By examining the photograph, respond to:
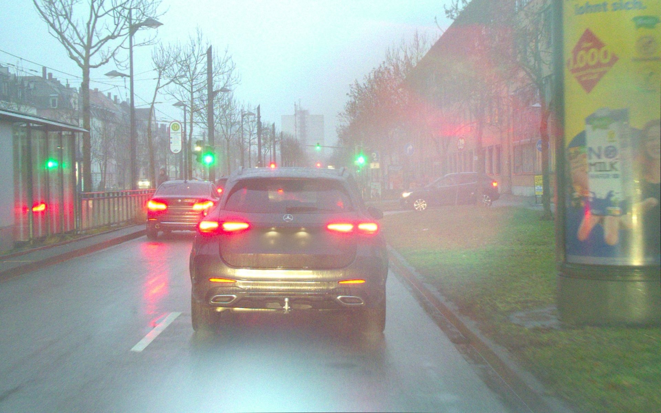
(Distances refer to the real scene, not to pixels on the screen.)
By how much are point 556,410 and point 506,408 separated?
746 millimetres

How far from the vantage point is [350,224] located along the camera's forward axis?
1035 cm

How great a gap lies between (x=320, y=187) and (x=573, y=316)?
2672mm

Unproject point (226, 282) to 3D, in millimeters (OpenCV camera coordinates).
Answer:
(-887, 690, 10269)

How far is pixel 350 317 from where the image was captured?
33.8 ft

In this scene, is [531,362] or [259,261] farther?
[259,261]

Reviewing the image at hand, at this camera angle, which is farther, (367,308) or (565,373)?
(367,308)

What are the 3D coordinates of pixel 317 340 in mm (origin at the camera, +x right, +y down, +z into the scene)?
(-96, 1200, 10300)

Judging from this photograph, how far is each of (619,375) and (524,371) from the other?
1.04 metres

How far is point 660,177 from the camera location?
10674 millimetres

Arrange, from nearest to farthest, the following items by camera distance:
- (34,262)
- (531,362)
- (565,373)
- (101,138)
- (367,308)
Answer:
(565,373) → (531,362) → (367,308) → (34,262) → (101,138)

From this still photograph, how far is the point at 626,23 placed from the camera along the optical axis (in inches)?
420

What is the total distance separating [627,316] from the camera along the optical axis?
35.0 ft

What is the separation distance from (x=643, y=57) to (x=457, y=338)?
304 cm

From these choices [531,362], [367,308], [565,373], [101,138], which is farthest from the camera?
[101,138]

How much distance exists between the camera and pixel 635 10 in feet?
34.9

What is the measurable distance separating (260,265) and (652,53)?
4.00m

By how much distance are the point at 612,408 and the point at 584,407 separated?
18 cm

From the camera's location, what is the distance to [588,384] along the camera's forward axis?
24.9 feet

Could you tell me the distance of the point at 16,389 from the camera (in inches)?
335

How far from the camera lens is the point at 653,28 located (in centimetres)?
1060

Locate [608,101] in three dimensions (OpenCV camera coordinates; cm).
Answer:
(256, -92, 1079)
